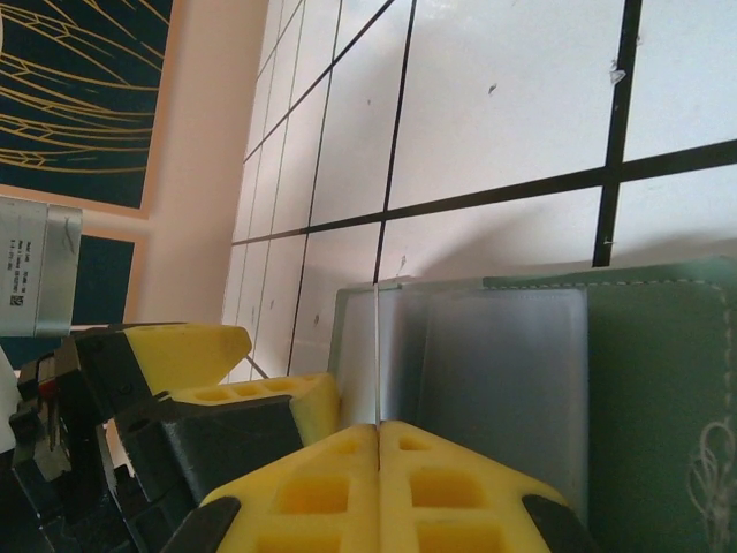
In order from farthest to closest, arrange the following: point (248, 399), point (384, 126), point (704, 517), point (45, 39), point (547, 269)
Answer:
point (45, 39) > point (384, 126) > point (248, 399) > point (547, 269) > point (704, 517)

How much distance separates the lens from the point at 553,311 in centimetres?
8.9

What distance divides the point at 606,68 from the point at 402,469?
89 mm

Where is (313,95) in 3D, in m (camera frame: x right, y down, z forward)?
(-0.036, -0.122, 0.298)

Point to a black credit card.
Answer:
(378, 351)

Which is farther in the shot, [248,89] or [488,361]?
[248,89]

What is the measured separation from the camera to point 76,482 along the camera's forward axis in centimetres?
14.0

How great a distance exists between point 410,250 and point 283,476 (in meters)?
0.101

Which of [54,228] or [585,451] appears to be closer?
[585,451]

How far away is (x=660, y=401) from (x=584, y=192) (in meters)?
0.044

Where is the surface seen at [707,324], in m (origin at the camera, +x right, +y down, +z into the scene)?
(0.050, 0.006, 0.066)

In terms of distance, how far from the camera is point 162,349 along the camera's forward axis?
0.749 feet

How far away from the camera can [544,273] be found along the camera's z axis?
0.101 meters

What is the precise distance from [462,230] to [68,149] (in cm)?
57.6

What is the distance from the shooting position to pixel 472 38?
13.9cm

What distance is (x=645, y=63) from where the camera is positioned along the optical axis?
8.5 centimetres

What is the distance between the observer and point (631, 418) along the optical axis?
7.4cm

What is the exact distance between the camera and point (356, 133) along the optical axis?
8.61 inches
